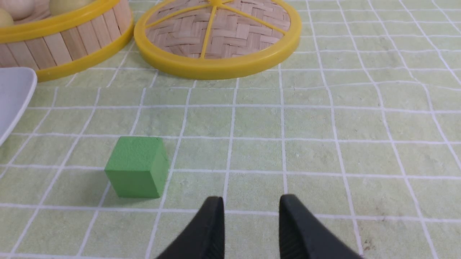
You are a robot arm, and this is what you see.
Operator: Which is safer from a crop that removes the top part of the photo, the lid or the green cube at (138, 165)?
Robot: The green cube
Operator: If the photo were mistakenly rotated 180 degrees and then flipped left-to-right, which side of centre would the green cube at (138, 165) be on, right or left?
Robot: Left
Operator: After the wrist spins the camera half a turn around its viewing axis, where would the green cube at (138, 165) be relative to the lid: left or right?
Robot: Right
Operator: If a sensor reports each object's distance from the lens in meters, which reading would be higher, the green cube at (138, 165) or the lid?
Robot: The lid
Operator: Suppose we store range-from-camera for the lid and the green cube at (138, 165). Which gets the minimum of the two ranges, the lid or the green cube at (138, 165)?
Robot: The green cube
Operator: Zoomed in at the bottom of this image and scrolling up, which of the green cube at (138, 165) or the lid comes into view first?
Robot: The green cube
